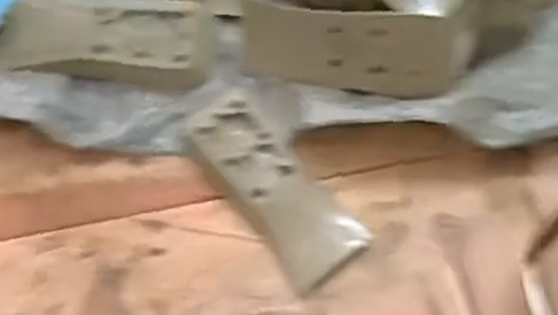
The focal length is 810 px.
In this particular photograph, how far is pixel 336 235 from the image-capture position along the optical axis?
0.38 m

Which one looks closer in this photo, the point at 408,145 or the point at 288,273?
the point at 288,273

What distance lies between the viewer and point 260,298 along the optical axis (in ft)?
1.25

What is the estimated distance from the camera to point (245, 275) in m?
0.39

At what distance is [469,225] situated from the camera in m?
0.40

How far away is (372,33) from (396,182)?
78 millimetres

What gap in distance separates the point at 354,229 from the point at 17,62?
18.0 centimetres

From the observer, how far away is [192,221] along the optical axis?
39.7 centimetres

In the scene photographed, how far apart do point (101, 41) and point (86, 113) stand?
3.6cm

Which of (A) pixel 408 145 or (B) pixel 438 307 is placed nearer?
(B) pixel 438 307

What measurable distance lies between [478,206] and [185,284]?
148 mm

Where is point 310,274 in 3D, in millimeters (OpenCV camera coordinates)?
(15, 55, 381)

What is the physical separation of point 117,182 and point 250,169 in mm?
70

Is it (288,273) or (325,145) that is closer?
(288,273)

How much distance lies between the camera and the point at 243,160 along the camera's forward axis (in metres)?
0.40

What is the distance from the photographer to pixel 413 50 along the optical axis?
0.39 metres

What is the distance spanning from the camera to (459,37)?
0.40 metres

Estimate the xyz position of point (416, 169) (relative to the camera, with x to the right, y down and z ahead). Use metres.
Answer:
(0.070, 0.006, 0.418)

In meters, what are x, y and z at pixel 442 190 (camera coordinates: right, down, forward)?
(0.082, 0.016, 0.410)

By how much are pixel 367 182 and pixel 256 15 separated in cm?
10.1

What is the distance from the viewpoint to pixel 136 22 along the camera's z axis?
411mm
